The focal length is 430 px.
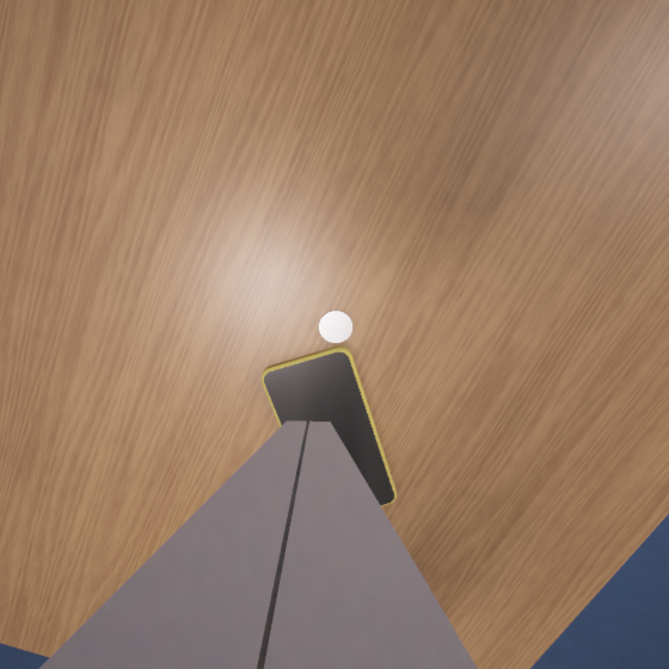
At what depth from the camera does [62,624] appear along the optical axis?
0.404 m

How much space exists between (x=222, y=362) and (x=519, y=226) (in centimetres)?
22.4

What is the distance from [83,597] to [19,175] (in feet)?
1.184

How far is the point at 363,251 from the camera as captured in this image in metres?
0.289

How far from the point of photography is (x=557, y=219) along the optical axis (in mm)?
282

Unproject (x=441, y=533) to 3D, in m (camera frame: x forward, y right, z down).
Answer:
(0.367, 0.091, 0.169)

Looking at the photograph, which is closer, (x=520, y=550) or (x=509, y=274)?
(x=509, y=274)

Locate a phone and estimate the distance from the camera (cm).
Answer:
(335, 400), 31.7 cm

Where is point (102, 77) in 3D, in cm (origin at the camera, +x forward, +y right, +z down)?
(25.5, -13.7, -15.2)

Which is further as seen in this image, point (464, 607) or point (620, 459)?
point (464, 607)

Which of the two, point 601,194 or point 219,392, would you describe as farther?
point 219,392

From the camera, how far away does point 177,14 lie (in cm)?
24.5

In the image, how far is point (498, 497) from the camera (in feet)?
1.164

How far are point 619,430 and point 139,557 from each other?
41.0 centimetres

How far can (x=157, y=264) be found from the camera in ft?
0.958

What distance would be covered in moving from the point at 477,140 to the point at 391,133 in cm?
5.3

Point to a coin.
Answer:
(336,326)

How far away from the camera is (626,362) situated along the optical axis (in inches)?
12.40

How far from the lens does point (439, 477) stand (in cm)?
34.8
